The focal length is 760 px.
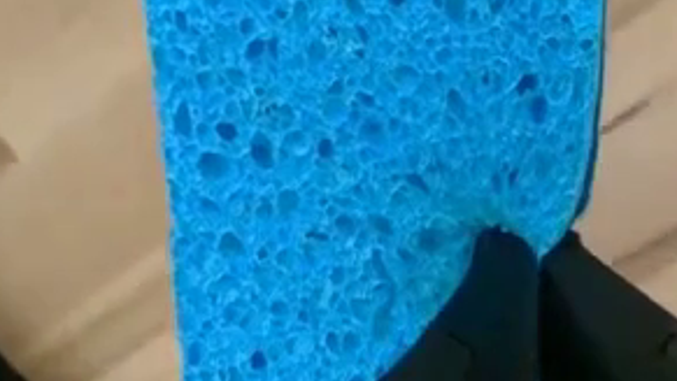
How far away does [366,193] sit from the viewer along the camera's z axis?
0.112 m

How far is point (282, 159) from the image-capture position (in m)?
0.114

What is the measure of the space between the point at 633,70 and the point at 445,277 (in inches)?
4.64

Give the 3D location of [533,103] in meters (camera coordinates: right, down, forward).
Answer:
(0.027, -0.012, 0.103)

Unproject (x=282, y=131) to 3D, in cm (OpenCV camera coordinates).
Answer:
(-0.8, -0.9, 11.3)

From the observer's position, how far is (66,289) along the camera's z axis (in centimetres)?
25.6

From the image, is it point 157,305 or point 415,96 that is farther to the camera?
point 157,305

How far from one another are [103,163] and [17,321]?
0.210 ft

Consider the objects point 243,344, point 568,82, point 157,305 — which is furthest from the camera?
point 157,305

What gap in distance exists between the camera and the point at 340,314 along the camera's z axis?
4.65 inches

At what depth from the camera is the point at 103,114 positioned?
233 millimetres

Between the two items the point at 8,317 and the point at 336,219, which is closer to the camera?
the point at 336,219

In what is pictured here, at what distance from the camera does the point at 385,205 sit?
11.2cm

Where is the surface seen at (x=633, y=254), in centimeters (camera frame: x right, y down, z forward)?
(8.8, 1.9, 21.6)

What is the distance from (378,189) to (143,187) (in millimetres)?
141

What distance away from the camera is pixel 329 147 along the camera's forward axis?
0.370ft

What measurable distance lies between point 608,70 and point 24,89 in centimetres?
16.8

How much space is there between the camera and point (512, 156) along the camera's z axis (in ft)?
0.345

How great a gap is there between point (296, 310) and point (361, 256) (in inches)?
0.55

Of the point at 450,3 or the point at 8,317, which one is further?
the point at 8,317

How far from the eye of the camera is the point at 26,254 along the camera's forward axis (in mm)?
254

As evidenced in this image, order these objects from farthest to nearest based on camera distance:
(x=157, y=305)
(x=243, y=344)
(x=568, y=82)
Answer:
1. (x=157, y=305)
2. (x=243, y=344)
3. (x=568, y=82)

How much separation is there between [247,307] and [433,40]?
5.1 cm
